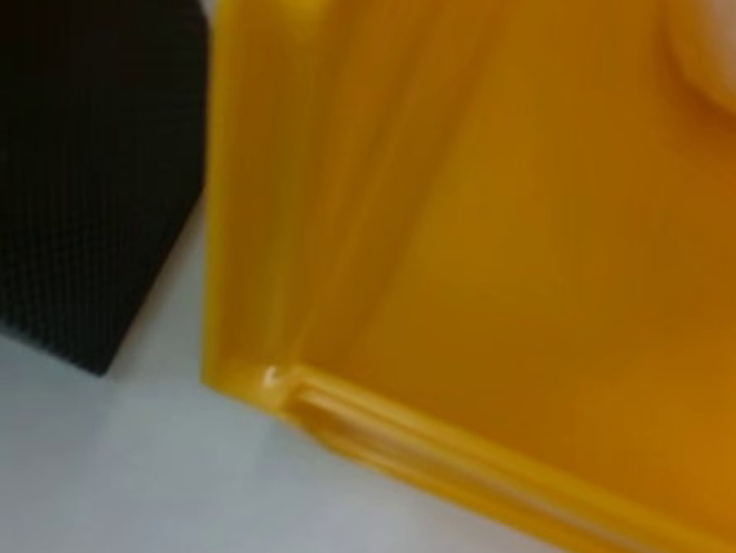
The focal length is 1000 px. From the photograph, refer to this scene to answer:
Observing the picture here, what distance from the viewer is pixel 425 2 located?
0.530 ft

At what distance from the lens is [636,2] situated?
0.776ft

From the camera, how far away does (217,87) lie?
116mm

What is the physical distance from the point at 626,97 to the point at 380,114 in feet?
0.30

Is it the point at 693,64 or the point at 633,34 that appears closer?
the point at 693,64

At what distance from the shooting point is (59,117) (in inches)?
6.00

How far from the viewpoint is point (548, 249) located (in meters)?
0.22

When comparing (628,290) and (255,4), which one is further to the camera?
(628,290)

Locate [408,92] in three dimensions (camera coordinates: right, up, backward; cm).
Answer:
(0.7, 3.1, -17.3)

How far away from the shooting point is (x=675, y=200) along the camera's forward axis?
22.3 centimetres

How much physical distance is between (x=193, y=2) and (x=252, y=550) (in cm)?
10.9

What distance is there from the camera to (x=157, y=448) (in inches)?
8.43

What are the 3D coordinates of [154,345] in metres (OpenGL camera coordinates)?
(-0.047, -0.015, -0.221)

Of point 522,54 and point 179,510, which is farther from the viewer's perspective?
point 522,54

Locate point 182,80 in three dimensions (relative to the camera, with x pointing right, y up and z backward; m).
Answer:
(-0.035, 0.037, -0.191)

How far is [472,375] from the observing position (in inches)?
8.44

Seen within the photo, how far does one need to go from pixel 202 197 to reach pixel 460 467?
0.10 meters

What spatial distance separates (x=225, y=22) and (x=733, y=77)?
0.12 m

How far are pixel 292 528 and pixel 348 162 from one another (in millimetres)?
92

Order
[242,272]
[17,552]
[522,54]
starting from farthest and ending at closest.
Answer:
[522,54] → [17,552] → [242,272]

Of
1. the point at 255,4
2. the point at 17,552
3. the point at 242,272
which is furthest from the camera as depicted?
the point at 17,552

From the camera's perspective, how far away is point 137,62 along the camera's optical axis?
0.559ft

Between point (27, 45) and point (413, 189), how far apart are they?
98mm
